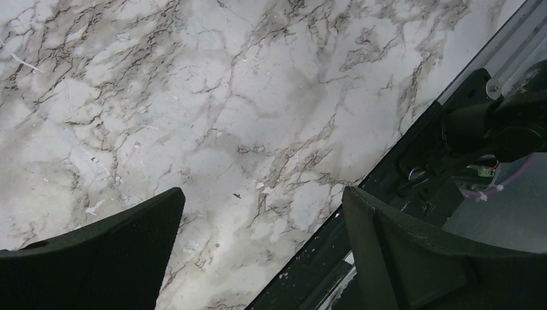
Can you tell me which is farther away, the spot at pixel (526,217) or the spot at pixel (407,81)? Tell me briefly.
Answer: Probably the spot at pixel (526,217).
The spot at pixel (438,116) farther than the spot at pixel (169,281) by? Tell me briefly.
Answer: by 10 centimeters
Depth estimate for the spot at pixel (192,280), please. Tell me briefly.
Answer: 27 centimeters.
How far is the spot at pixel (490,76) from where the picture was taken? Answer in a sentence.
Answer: I'd say 39 centimeters.
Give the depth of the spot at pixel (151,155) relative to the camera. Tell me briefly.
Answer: 26 centimeters from the camera.
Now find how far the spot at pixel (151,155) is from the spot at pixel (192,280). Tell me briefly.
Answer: Around 13 centimeters.
